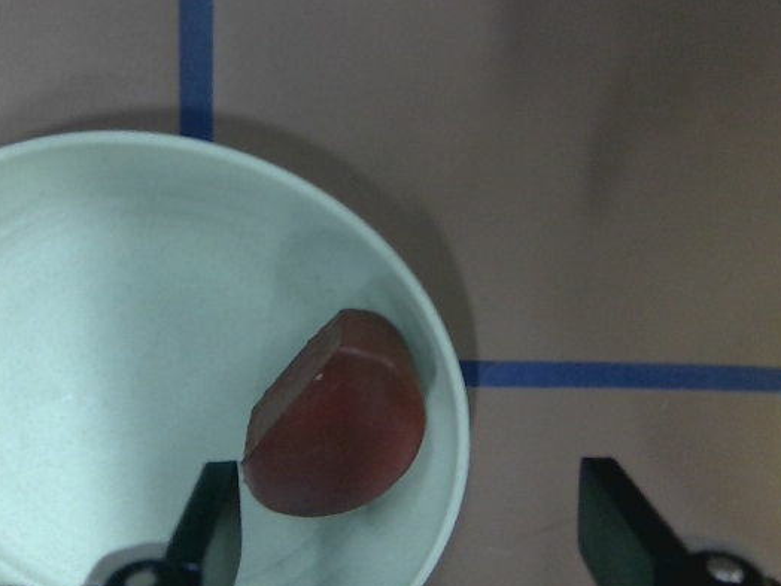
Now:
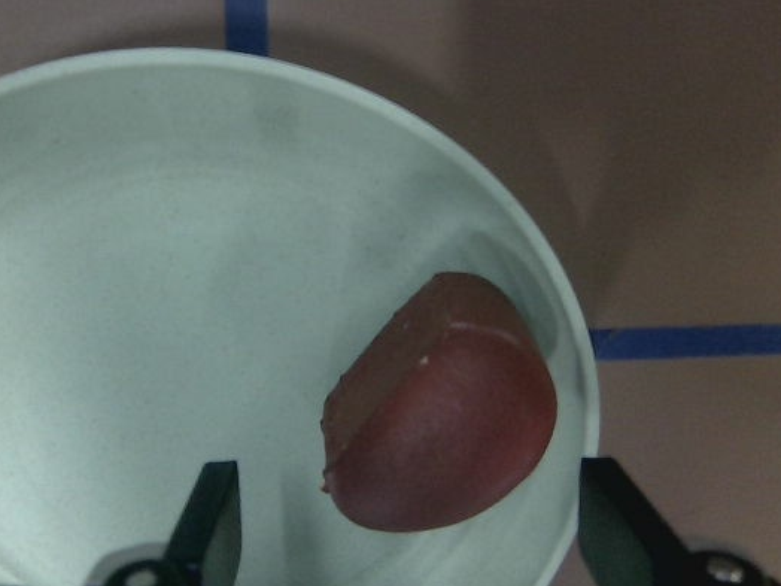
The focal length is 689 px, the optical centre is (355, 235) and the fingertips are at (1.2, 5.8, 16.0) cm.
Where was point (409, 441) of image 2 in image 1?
[307, 442]
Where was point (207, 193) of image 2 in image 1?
[161, 238]
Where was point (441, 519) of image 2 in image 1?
[335, 508]
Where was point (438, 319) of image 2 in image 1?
[333, 345]
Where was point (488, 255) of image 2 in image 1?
[384, 297]
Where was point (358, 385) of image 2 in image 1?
[275, 396]
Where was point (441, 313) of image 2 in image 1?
[335, 340]
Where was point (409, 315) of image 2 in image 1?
[316, 341]
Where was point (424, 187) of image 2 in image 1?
[330, 240]
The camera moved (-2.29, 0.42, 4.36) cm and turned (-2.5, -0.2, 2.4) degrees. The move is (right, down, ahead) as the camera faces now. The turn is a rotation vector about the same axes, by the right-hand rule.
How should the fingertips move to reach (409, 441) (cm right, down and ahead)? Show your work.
In image 1: (307, 442)
Lens distortion: small
Corrected for the turn = (307, 442) rotated by (2.5, 0.2, -2.4) degrees = (318, 411)
Shift in x = 318 - 409 = -91 px
Pixels from centre = 318 - 355 = -37 px
Depth = (focal length × move right - pixels from centre × move ahead) / shift = (689 × (-2.29) - (-37) × 4.36) / (-91) = (-1577.81 - (-161.32)) / (-91) = -1416.49 / (-91) = 15.6 cm
Right of the camera = (x - centre x) × depth / focal length = (409 - 355) × 15.6 / 689 = 1.2 cm
Down from the camera = (y - centre y) × depth / focal length = (441 - 235) × 15.6 / 689 = 4.7 cm
From the fingertips = (right, down, depth) - fingertips = (1.2, 4.7, 15.6) - (1.2, 5.8, 16.0) = (0.0, -1.1, -0.4) cm
If I closed now, would that point be between the fingertips? maybe
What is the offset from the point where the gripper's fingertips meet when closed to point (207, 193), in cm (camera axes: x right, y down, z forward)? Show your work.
In image 1: (161, 238)
Lens distortion: small
Corrected for the turn = (161, 238) rotated by (2.5, 0.2, -2.4) degrees = (163, 216)
Shift in x = 163 - 207 = -44 px
Pixels from centre = 163 - 355 = -192 px
Depth = (focal length × move right - pixels from centre × move ahead) / shift = (689 × (-2.29) - (-192) × 4.36) / (-44) = (-1577.81 - (-837.12)) / (-44) = -740.69 / (-44) = 16.8 cm
Right of the camera = (x - centre x) × depth / focal length = (207 - 355) × 16.8 / 689 = -3.6 cm
Down from the camera = (y - centre y) × depth / focal length = (193 - 235) × 16.8 / 689 = -1.0 cm
From the fingertips = (right, down, depth) - fingertips = (-3.6, -1.0, 16.8) - (1.2, 5.8, 16.0) = (-4.8, -6.8, 0.8) cm
If I closed now, would that point be between the fingertips? no
